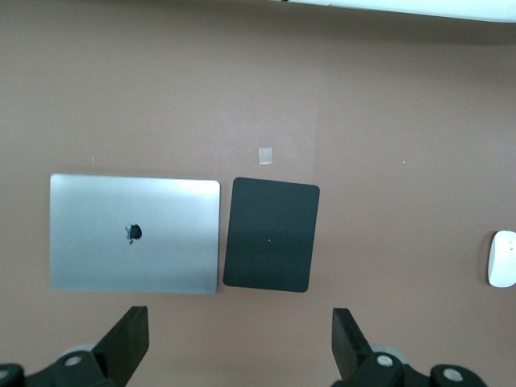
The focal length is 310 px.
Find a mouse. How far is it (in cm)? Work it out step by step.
Location: (501, 259)
Opposite edges: (501, 230), (501, 288)
Span in pixels = 288 - 230 = 58 px
Physical span ≈ 11.4 cm
Distance = focal length × physical span / span in pixels = 310 × 11.4 / 58 = 60.9 cm
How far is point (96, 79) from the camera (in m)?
0.554
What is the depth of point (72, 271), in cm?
56.7
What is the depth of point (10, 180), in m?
0.558
